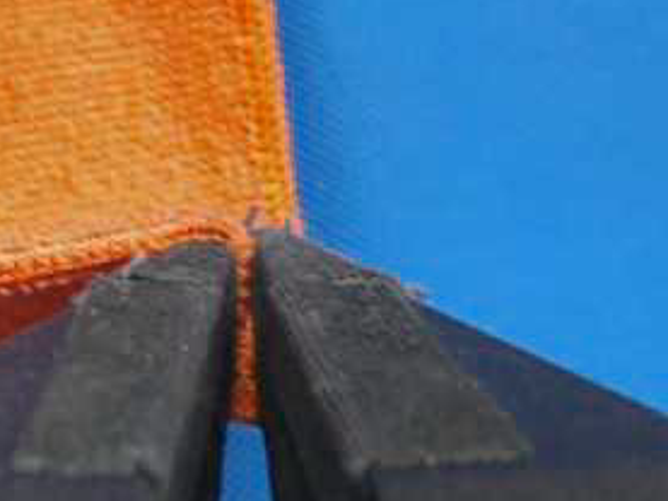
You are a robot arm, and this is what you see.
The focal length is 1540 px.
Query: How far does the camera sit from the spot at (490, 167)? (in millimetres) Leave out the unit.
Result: 231
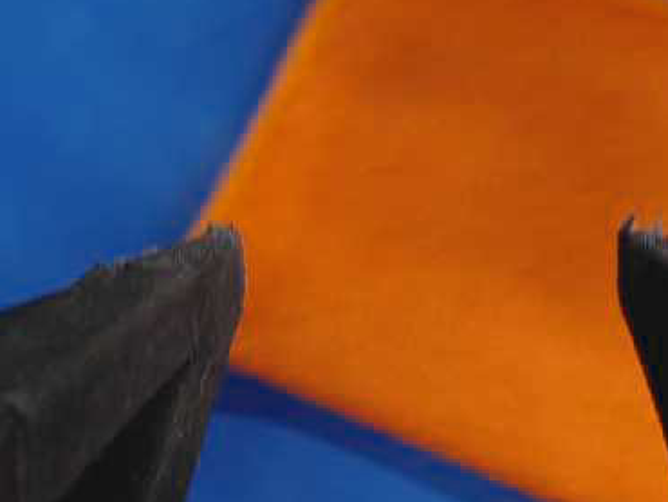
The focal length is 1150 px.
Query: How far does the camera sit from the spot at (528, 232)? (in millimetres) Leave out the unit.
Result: 281
